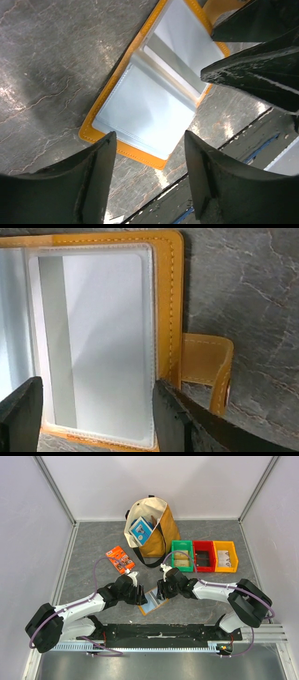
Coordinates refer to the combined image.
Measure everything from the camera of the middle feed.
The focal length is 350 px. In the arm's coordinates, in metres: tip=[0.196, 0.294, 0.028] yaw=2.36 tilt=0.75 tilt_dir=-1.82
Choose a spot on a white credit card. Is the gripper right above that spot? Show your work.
White credit card: pixel (103, 340)
Spot straight below the gripper: (107, 378)
Error right in the picture ≈ -0.001 m
Error up in the picture ≈ 0.018 m
Picture right, in the arm's axes = (cos(yaw), sin(yaw)) = (cos(2.36), sin(2.36)) = (-0.710, 0.704)
Picture up, in the arm's axes = (-sin(yaw), cos(yaw)) = (-0.704, -0.710)
Move = error right × picture right + error up × picture up = -0.001 × (-0.710, 0.704) + 0.018 × (-0.704, -0.710) = (-0.012, -0.013) m
Target = tip + move = (0.196, 0.294) + (-0.012, -0.013) = (0.184, 0.281) m
Length of the move = √((-0.012)² + (-0.013)²) = 0.018 m
Lined up (within 0.02 m)? 0.018 < 0.02, so yes
